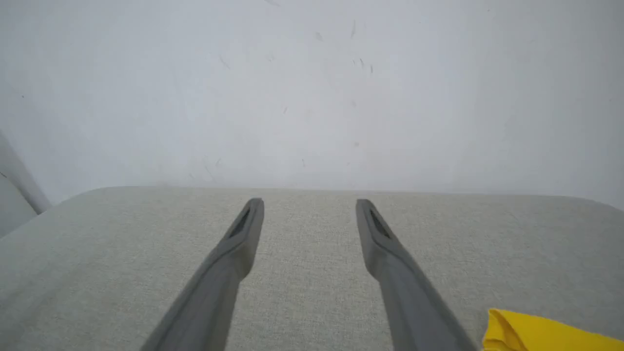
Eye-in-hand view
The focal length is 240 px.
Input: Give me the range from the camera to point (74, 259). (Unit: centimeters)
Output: 30 centimeters
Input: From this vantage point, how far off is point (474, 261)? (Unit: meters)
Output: 0.26 meters
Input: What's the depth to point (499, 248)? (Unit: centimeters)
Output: 28 centimeters
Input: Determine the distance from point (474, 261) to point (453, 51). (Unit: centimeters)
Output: 34 centimeters
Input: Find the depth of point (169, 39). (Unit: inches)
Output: 19 inches
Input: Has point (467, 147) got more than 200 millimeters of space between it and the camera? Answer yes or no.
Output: yes
